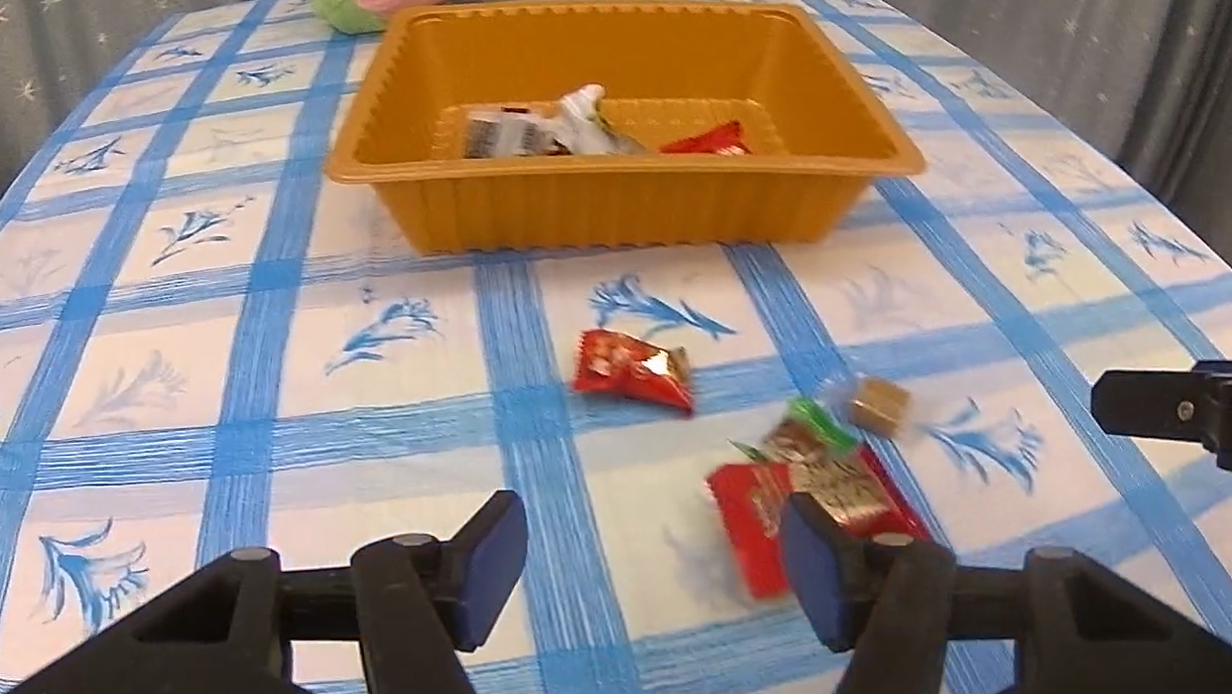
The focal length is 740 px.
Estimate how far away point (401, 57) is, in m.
0.39
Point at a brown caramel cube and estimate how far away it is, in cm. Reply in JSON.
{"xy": [880, 406], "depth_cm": 27.8}
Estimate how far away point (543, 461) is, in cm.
26.2
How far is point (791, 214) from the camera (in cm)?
35.4
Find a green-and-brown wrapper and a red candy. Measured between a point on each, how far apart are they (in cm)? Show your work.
Green-and-brown wrapper: at (805, 439), depth ≈ 25.8 cm
Red candy: at (634, 371), depth ≈ 27.7 cm
Difference across the image ≈ 6.6 cm
Depth difference = 27.7 − 25.8 = 1.9 cm
Total distance = √(difference across the image² + depth difference²) = √(6.6² + 1.9²) = 6.9 cm
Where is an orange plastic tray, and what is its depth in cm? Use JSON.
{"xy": [627, 201], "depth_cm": 33.3}
